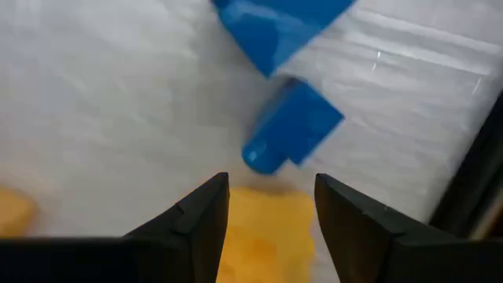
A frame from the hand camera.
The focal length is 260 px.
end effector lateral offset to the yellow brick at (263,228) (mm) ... left: 3
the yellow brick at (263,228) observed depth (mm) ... 144
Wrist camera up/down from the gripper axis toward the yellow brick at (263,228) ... down
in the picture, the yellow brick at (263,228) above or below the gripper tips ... below
